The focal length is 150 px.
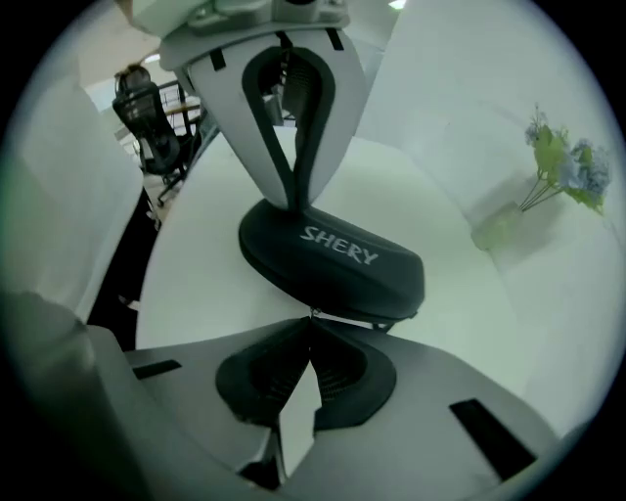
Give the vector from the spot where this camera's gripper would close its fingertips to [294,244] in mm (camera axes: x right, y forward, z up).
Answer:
(-6, 2, 56)

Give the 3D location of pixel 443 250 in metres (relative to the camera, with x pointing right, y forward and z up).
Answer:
(0.213, 0.193, -0.006)

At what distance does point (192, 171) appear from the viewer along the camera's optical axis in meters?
0.192

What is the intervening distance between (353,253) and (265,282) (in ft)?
0.260

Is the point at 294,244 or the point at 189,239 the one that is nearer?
the point at 294,244

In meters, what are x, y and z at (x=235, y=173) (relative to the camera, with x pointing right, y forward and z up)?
(-0.121, 0.202, 0.116)

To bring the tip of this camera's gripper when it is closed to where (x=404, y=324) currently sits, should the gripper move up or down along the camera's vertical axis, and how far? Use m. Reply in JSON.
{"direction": "down", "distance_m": 0.024}

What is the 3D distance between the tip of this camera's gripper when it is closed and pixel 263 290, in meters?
0.042

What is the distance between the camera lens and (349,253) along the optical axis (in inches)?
4.21

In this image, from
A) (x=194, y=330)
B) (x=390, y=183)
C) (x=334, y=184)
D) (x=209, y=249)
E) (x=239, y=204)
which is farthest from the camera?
(x=390, y=183)

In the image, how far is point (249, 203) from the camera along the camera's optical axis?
174 mm

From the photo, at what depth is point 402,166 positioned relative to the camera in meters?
0.347

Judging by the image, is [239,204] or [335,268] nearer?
[335,268]

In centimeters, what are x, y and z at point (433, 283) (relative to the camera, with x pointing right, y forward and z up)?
(15.7, 15.7, -4.6)

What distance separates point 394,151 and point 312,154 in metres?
0.538

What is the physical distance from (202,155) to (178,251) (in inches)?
8.80

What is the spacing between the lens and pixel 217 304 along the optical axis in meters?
0.107

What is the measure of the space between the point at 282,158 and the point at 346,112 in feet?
0.145

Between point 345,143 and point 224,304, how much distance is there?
0.146 m

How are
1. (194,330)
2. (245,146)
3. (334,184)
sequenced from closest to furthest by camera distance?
(245,146) → (194,330) → (334,184)

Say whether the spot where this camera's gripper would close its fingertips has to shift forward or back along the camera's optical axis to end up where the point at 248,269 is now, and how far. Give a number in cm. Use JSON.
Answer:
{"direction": "forward", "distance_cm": 2.3}

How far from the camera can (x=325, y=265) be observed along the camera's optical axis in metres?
0.105

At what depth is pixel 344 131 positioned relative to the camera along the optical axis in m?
0.069

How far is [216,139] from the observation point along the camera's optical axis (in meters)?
0.262

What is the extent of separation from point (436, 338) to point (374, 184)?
0.259 meters

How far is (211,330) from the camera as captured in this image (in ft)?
0.313
